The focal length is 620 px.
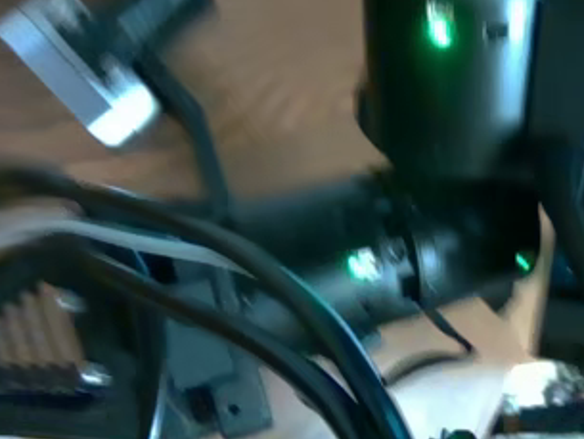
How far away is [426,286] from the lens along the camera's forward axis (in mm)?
195

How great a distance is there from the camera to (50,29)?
0.618ft

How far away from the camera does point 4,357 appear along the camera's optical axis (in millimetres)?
186

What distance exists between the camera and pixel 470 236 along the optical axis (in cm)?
19.6

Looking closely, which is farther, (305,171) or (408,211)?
(305,171)

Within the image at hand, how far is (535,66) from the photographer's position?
15.9 cm

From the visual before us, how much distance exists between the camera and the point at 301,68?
65.8 cm

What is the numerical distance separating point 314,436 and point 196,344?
0.398 metres

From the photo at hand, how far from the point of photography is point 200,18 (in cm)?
19.8

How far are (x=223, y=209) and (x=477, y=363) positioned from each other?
702 mm

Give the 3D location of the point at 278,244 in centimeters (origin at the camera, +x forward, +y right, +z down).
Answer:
(19.2, -0.3, 0.8)

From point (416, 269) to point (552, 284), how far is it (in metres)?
0.043

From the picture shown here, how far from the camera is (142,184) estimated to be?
0.462m

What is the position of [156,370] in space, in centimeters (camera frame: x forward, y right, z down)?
(17.2, -3.5, 4.0)

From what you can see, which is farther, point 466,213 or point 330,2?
point 330,2

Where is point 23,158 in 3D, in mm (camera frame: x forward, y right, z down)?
(401, -152, -35)

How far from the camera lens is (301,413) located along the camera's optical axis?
1.728 ft

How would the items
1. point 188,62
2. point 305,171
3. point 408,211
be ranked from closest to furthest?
1. point 408,211
2. point 188,62
3. point 305,171

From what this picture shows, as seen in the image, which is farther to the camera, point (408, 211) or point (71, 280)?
point (408, 211)

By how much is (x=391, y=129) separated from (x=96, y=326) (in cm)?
9.8

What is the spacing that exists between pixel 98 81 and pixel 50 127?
0.813 ft

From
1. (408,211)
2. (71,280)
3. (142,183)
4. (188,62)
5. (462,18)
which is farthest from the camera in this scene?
(188,62)

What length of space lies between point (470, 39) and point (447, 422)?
2.103ft
